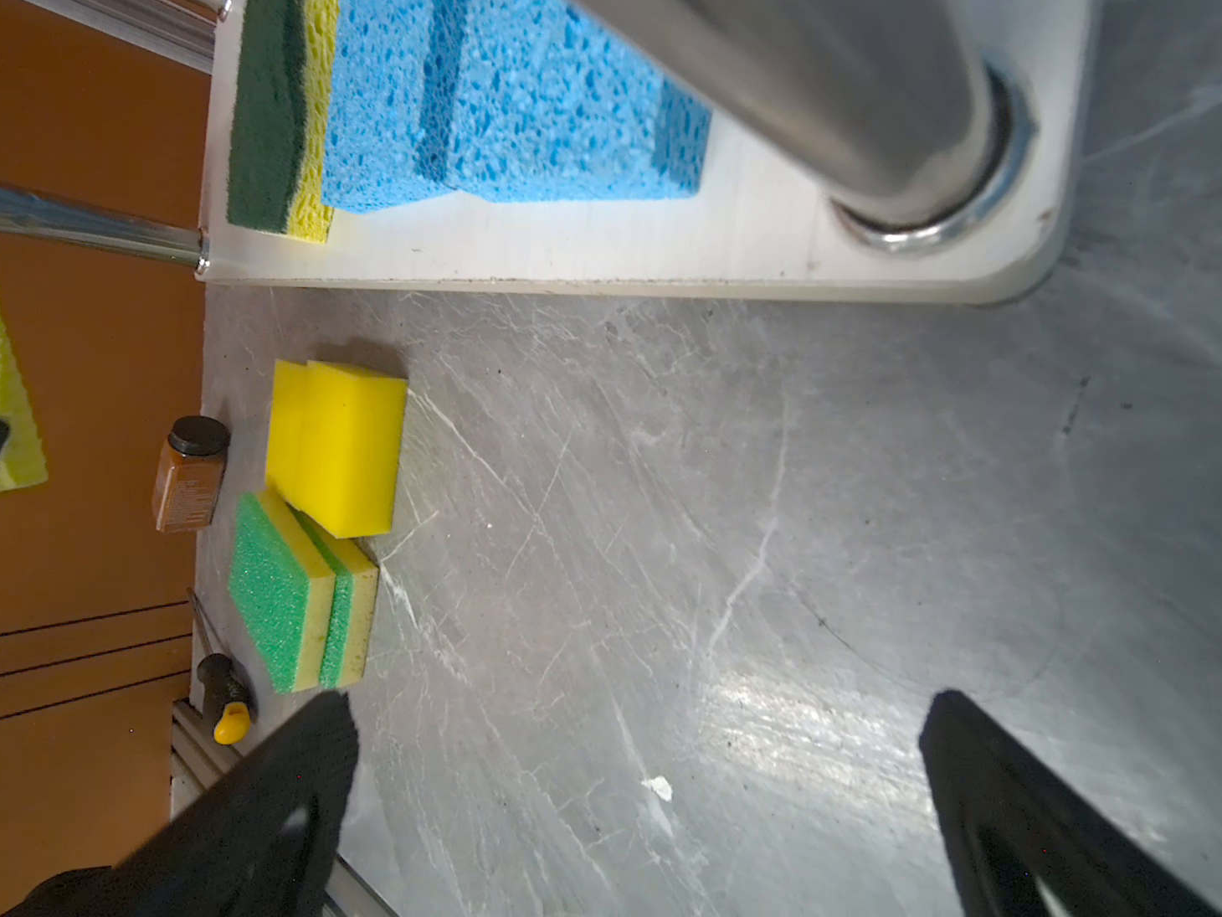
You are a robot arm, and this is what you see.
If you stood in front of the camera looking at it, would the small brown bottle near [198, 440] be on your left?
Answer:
no
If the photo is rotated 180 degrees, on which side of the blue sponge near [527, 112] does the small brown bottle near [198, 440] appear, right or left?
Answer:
right
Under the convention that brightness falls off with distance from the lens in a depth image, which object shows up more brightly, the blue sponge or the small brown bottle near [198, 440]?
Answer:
the blue sponge
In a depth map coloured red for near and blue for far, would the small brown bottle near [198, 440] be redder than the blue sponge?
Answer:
no
